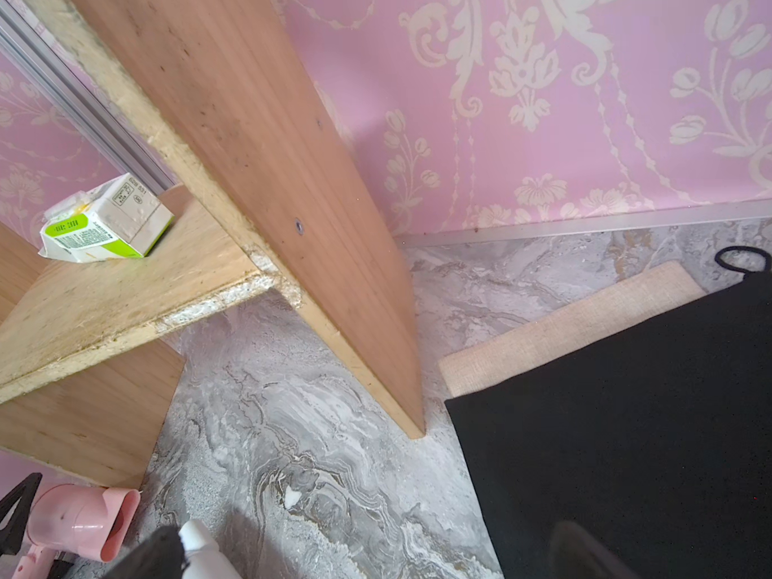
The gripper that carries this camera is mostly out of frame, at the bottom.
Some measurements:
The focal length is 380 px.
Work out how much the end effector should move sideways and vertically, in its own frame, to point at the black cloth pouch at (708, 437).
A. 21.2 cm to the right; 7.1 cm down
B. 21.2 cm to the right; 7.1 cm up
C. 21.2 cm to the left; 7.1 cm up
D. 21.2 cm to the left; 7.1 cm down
A
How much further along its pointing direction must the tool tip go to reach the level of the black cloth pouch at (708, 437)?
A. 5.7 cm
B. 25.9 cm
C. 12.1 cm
C
